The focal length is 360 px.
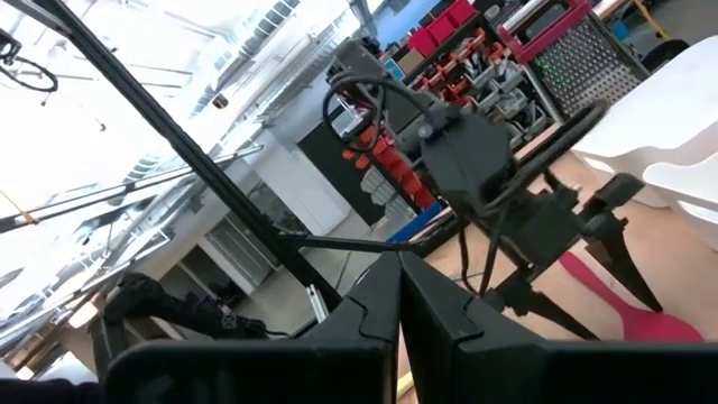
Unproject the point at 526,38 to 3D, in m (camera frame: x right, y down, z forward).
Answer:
(0.266, -0.265, 0.572)

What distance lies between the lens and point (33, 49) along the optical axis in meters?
2.616

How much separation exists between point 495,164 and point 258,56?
15.713ft

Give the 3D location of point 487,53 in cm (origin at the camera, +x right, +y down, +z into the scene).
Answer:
(75.9, -90.5, 214.6)

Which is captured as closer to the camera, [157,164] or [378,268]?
[378,268]

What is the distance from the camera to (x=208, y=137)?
4.483 metres

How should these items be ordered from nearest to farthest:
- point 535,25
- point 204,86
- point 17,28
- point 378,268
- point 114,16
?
point 378,268 < point 535,25 < point 17,28 < point 114,16 < point 204,86

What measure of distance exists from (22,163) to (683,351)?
418.3cm

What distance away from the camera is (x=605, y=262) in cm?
31.8

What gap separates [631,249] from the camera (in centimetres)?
37.1

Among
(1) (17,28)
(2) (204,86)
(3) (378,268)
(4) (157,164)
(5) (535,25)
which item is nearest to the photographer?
(3) (378,268)

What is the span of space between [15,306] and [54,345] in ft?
2.503

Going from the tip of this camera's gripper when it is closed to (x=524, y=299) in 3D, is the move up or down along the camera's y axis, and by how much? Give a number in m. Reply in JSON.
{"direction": "down", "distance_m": 0.063}

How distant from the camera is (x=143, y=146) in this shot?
4151 millimetres

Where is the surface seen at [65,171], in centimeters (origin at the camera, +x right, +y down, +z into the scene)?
(-287.6, -33.1, 348.8)

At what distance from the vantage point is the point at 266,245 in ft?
2.568

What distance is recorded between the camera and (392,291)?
0.077 metres

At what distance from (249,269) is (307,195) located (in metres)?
1.267

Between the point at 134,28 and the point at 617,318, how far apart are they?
3.837 m

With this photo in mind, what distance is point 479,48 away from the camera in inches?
84.40

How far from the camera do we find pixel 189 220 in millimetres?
4813

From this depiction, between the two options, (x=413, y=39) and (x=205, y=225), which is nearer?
(x=413, y=39)

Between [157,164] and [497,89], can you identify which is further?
[157,164]

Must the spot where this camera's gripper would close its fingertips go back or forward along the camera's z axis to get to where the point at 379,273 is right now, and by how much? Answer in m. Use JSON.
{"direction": "back", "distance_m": 0.022}

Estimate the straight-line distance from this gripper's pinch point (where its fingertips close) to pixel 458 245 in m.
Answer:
0.602

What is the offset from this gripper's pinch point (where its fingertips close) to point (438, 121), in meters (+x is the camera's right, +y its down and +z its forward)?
(0.054, -0.087, 0.189)

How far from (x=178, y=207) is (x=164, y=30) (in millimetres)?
2293
